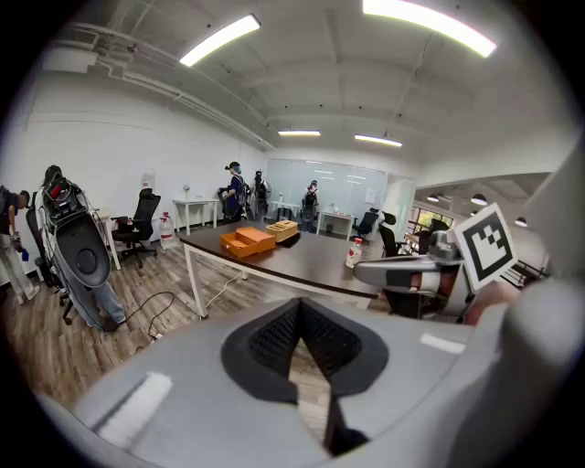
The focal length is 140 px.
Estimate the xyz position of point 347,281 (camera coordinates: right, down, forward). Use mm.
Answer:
(245, 229, 600)

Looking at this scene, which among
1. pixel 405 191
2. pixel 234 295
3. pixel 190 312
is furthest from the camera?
pixel 405 191

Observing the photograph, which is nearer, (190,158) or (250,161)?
(190,158)

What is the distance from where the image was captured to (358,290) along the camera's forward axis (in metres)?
0.533

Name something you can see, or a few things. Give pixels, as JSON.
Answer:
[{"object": "orange box", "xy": [249, 240]}]

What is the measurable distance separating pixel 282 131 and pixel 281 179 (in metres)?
1.752

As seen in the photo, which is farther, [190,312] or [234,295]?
[234,295]

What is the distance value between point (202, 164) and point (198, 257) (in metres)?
2.337

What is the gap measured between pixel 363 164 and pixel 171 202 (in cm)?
521.1

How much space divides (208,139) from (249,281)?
3.442 m

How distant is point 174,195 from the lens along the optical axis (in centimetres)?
229.9

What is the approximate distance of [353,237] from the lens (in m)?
4.161

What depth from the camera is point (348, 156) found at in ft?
12.801

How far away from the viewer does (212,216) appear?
339.9 cm

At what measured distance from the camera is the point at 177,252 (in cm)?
179.8

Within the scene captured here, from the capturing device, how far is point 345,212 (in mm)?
4296

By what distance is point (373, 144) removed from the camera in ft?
11.642

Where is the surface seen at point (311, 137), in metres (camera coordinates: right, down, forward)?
(0.539, -3.240, 4.125)
